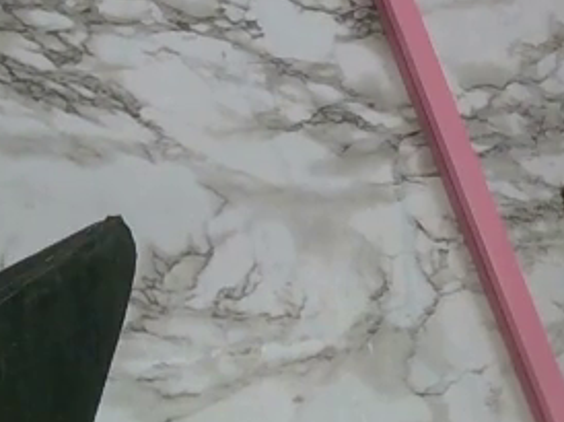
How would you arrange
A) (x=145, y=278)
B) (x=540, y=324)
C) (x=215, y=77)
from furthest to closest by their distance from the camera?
1. (x=540, y=324)
2. (x=215, y=77)
3. (x=145, y=278)

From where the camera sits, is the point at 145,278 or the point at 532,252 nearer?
the point at 145,278

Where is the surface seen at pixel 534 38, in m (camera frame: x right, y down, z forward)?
(0.186, -0.128, 0.572)

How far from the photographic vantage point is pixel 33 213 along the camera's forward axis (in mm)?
378

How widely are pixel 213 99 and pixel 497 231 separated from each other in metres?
0.184

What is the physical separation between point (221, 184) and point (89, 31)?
0.328 ft

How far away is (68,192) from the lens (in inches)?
15.23

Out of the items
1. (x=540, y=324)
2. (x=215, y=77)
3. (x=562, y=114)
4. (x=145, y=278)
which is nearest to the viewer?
(x=145, y=278)

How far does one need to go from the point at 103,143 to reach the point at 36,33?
62mm

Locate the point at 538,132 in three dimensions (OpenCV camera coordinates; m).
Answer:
(0.179, -0.054, 0.544)

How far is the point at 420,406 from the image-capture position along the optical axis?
439mm

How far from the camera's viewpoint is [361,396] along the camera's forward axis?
42.5 cm

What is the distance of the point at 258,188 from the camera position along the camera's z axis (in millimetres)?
432

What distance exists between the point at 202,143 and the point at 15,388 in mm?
319

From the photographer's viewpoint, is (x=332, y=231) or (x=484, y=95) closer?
(x=332, y=231)

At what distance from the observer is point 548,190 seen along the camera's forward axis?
53.2cm

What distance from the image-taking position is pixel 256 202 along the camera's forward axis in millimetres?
429

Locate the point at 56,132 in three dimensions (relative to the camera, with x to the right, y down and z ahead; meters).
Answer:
(-0.103, -0.037, 0.392)

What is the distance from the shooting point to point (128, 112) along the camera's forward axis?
0.411 metres

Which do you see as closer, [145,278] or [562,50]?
[145,278]

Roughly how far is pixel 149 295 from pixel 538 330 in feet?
0.753

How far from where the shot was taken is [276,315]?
416 millimetres

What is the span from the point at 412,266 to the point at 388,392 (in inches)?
2.87
